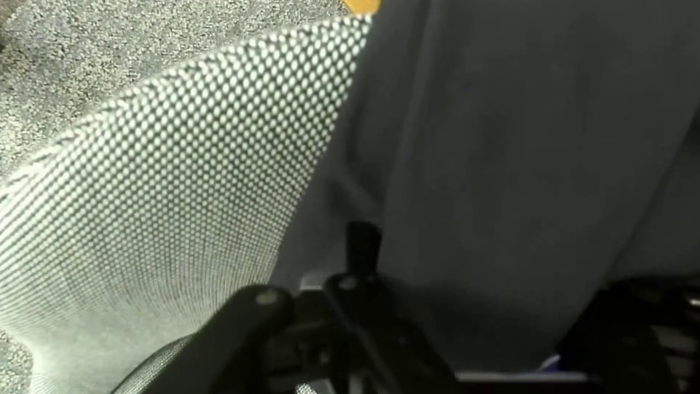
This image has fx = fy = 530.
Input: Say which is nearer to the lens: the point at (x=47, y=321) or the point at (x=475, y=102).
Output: point at (x=475, y=102)
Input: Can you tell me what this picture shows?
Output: It is a close view past a black gripper of a pale, woven-textured surface that looks like part of a chair, with dark grey fabric lying beside it and speckled grey carpet behind.
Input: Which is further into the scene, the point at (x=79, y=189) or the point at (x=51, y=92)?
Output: point at (x=51, y=92)
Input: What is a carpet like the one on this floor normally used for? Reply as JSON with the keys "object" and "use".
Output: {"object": "carpet", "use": "covering a floor to make it softer and quieter to walk on"}
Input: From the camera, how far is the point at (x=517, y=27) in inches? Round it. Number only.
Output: 4
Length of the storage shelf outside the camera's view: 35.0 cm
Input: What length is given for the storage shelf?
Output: 35.0 cm
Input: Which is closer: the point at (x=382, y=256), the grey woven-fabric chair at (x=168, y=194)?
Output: point at (x=382, y=256)
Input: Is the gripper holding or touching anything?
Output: The gripper is right by the dark grey fabric, but it isn't clear whether it is touching or holding it.
